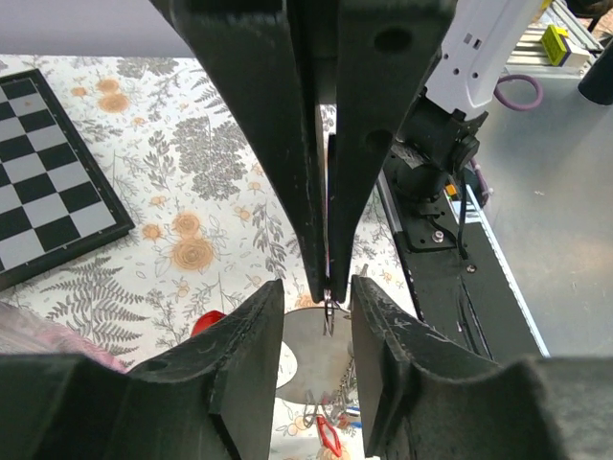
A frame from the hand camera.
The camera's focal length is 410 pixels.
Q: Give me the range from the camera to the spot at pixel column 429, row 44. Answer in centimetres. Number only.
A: 7.9
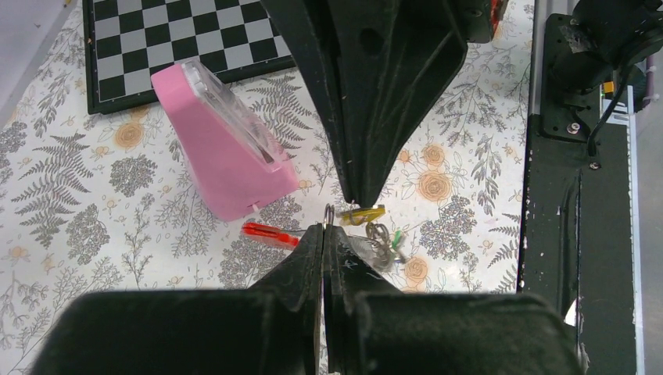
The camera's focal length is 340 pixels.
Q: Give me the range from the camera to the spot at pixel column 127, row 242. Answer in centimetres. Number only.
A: 41.0
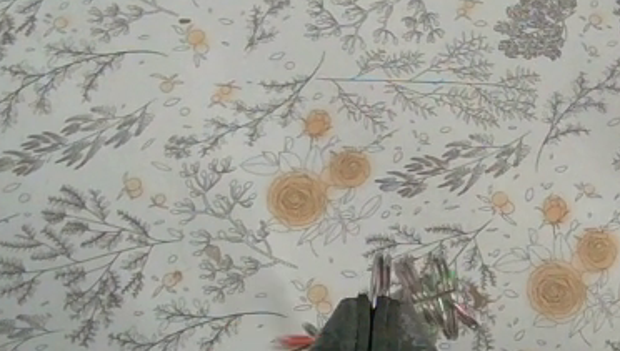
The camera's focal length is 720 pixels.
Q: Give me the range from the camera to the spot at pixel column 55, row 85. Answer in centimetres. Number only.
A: 51.5
